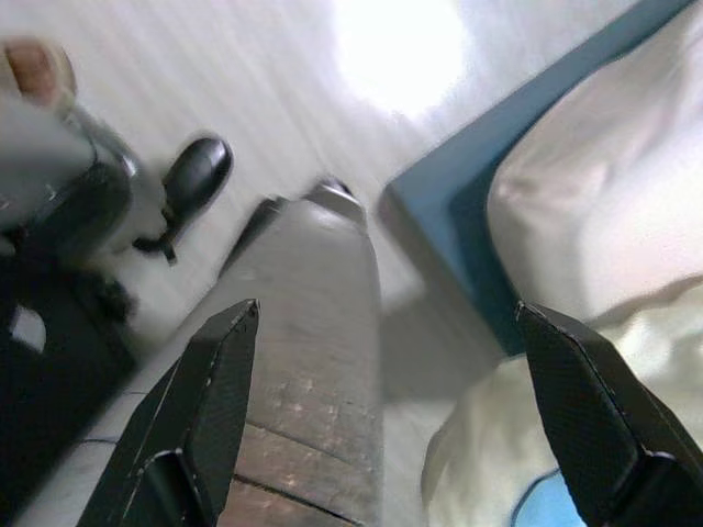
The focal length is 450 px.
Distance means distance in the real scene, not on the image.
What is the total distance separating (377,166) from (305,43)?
18.1 cm

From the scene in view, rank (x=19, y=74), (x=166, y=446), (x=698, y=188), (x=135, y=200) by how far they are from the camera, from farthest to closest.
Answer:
(x=19, y=74) > (x=135, y=200) > (x=698, y=188) > (x=166, y=446)

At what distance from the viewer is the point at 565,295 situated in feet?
1.001

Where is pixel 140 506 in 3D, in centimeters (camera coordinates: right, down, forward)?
(-3.1, 3.6, 6.5)

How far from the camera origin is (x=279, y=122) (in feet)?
1.931

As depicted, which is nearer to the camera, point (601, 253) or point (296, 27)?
point (601, 253)

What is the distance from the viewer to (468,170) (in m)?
0.426

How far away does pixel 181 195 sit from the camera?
58.8 centimetres

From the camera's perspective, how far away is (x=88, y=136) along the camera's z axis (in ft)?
0.975

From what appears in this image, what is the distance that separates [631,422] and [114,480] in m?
0.081

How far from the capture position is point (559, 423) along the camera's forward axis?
9.3 cm

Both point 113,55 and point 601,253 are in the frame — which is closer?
point 601,253

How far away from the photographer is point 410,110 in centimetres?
59.9

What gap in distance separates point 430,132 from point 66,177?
0.452 meters

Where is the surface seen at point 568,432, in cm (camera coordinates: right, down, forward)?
(4.4, 3.5, 8.9)

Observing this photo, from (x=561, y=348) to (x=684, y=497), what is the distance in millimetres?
31

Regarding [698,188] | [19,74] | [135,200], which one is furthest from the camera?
[19,74]

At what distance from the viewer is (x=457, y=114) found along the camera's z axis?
0.601m

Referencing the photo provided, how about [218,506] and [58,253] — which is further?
[58,253]

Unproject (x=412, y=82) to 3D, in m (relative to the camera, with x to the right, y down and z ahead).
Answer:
(0.081, -0.232, 0.588)

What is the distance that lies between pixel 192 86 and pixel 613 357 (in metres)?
0.598

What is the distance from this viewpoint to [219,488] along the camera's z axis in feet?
0.269

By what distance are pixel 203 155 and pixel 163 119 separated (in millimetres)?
70
